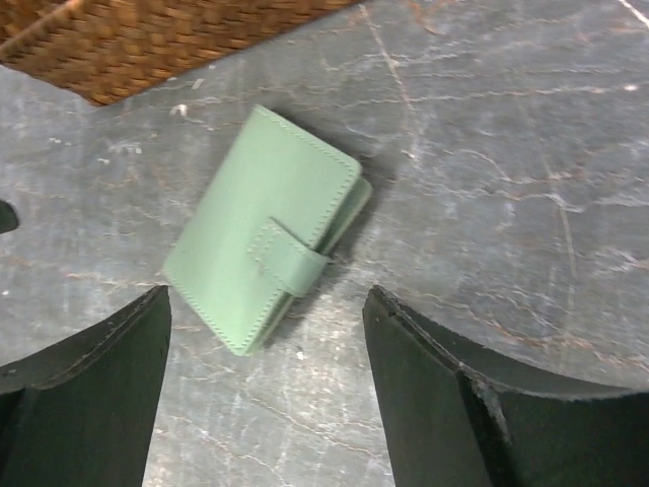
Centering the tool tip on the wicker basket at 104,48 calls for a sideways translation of 8.7 centimetres to the left.
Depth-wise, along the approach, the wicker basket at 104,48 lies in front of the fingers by 14.5 centimetres.
